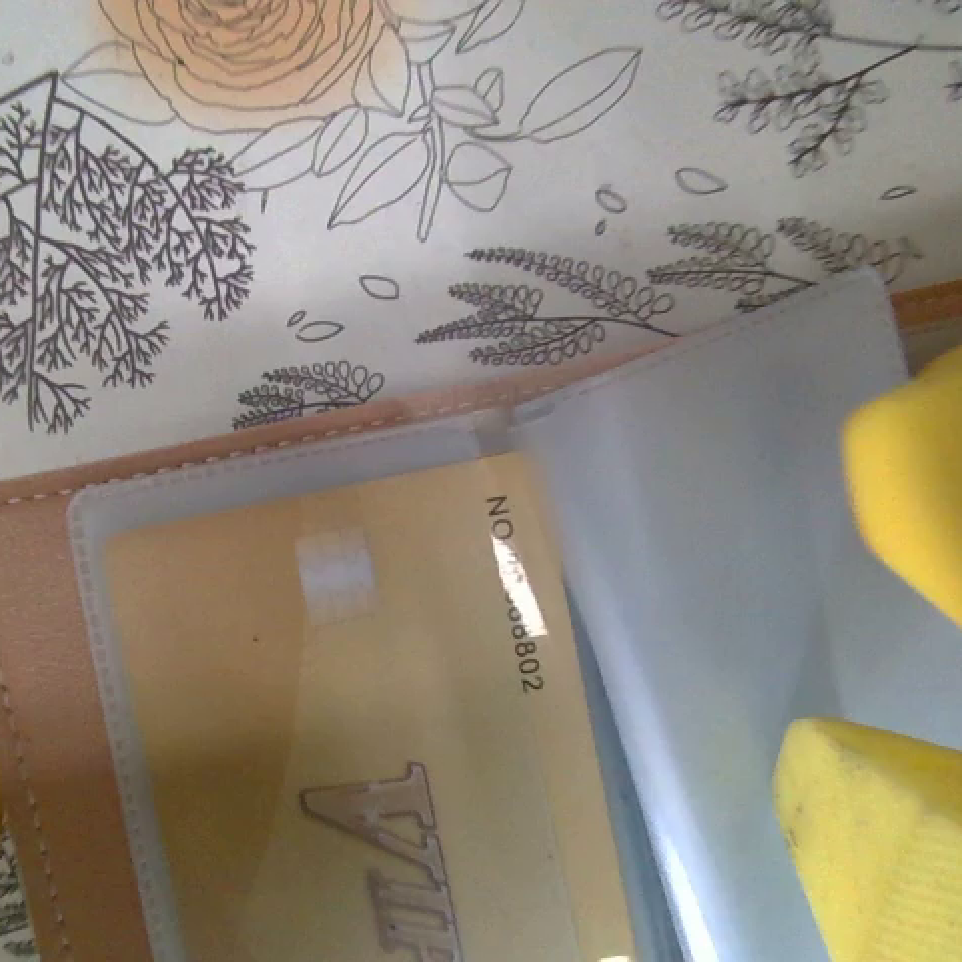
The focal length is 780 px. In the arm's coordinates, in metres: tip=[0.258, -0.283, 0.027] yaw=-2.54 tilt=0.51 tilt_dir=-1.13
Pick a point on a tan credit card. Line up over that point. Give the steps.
Tan credit card: at (323, 702)
Going straight down, the gripper lands at: (381, 757)
Gap right in the picture ≈ -0.007 m
Gap up in the picture ≈ 0.007 m
Picture right, in the arm's axes = (cos(yaw), sin(yaw)) = (cos(-2.54), sin(-2.54)) = (-0.824, -0.566)
Picture up, in the arm's axes = (-sin(yaw), cos(yaw)) = (0.566, -0.824)
Move = gap right × picture right + gap up × picture up = -0.007 × (-0.824, -0.566) + 0.007 × (0.566, -0.824) = (0.010, -0.002) m
New position = tip + move = (0.258, -0.283) + (0.010, -0.002) = (0.268, -0.285) m
Length of the move = √(0.010² + (-0.002)²) = 0.010 m
Lined up before the move (within 0.02 m)? 0.010 < 0.02, so yes
